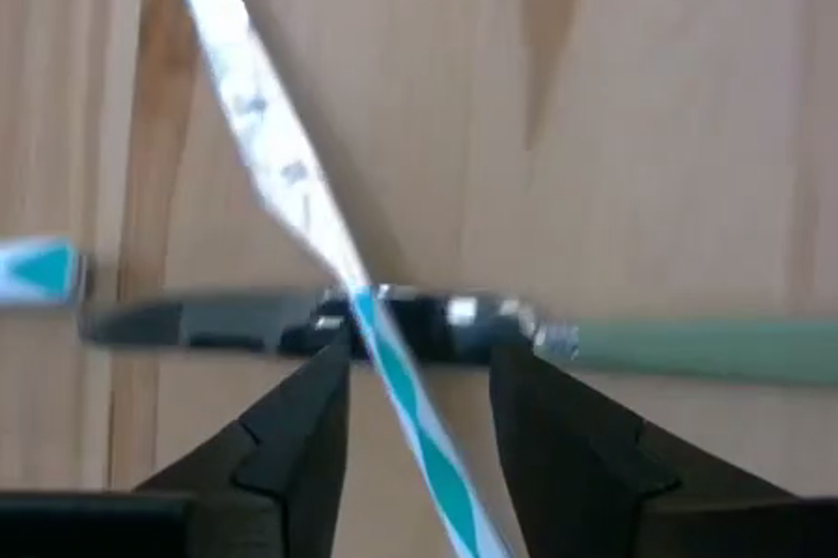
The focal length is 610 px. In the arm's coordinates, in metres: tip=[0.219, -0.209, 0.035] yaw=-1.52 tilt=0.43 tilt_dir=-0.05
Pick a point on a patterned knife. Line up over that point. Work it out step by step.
Patterned knife: at (407, 392)
Where the gripper would land: (407, 358)
Gap right in the picture ~ 0.000 m
Gap up in the picture ~ -0.009 m
Picture right, in the arm's axes = (cos(yaw), sin(yaw)) = (cos(-1.52), sin(-1.52)) = (0.051, -0.999)
Picture up, in the arm's axes = (-sin(yaw), cos(yaw)) = (0.999, 0.051)
Move = gap right * picture right + gap up * picture up = 0.000 * (0.051, -0.999) + (-0.009) * (0.999, 0.051) = (-0.009, 0.000) m
Target = tip + move = (0.219, -0.209) + (-0.009, 0.000) = (0.210, -0.209) m
Length of the move = sqrt((-0.009)**2 + 0.000**2) = 0.009 m
Lined up before the move (within 0.02 m)? 0.009 < 0.02, so yes
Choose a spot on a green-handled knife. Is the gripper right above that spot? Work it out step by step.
Green-handled knife: at (743, 348)
Where the gripper would land: (407, 358)
Gap right in the picture ~ 0.088 m
Gap up in the picture ~ 0.002 m
Picture right, in the arm's axes = (cos(yaw), sin(yaw)) = (cos(-1.52), sin(-1.52)) = (0.051, -0.999)
Picture up, in the arm's axes = (-sin(yaw), cos(yaw)) = (0.999, 0.051)
Move = gap right * picture right + gap up * picture up = 0.088 * (0.051, -0.999) + 0.002 * (0.999, 0.051) = (0.006, -0.088) m
Target = tip + move = (0.219, -0.209) + (0.006, -0.088) = (0.225, -0.297) m
Length of the move = sqrt(0.006**2 + (-0.088)**2) = 0.088 m
Lined up (within 0.02 m)? 0.088 >= 0.02, so no
